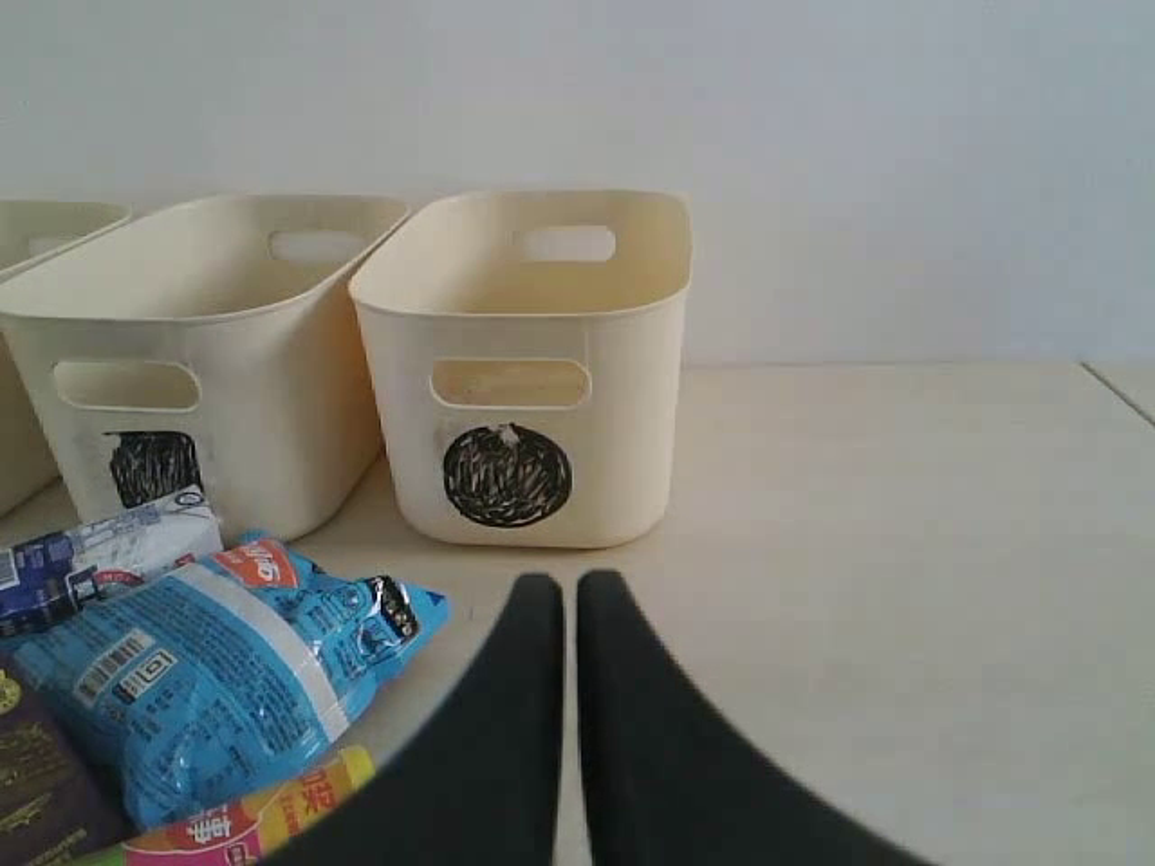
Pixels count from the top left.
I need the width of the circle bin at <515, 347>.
157mm

